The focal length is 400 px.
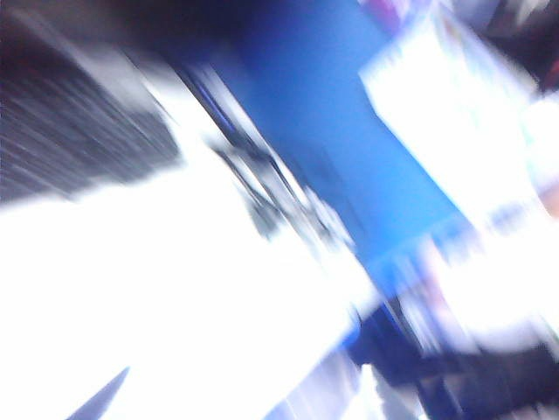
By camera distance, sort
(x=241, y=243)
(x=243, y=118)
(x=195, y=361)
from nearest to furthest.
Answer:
(x=195, y=361)
(x=241, y=243)
(x=243, y=118)

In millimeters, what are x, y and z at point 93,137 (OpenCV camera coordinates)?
(-257, -97, 528)

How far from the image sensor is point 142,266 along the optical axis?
489 millimetres

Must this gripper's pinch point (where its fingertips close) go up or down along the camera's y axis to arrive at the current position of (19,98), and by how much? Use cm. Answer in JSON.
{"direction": "up", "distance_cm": 17.6}

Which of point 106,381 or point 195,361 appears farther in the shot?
point 195,361

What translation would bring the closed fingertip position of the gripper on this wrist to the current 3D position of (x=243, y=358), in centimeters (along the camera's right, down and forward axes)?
(-4.6, 14.7, 40.5)

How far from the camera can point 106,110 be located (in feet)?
1.87

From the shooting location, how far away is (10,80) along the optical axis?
1.585ft

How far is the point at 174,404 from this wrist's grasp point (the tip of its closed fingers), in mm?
381

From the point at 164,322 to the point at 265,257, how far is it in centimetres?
20.3

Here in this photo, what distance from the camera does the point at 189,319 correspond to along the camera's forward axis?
1.585ft

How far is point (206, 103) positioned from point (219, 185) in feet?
0.71

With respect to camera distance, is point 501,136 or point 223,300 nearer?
point 223,300

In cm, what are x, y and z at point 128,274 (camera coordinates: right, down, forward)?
(-18.8, 7.5, 47.2)

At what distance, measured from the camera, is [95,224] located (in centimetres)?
48.5

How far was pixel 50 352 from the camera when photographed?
14.80 inches

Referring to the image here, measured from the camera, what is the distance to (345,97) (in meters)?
0.82

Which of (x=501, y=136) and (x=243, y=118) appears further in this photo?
(x=243, y=118)

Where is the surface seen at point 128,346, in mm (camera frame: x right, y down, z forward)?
(-168, 143, 423)

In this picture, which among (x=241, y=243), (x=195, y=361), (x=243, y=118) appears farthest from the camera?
(x=243, y=118)

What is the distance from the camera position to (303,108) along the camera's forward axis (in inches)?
34.49

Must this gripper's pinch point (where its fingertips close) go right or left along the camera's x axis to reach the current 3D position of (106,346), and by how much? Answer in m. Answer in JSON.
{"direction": "left", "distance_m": 0.176}

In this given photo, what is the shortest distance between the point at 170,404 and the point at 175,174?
1.088ft

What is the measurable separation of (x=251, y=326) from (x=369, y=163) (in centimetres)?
44.2

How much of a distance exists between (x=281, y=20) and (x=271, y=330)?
2.141ft

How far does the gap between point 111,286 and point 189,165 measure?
0.26 metres

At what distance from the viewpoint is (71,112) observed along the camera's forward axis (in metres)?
0.53
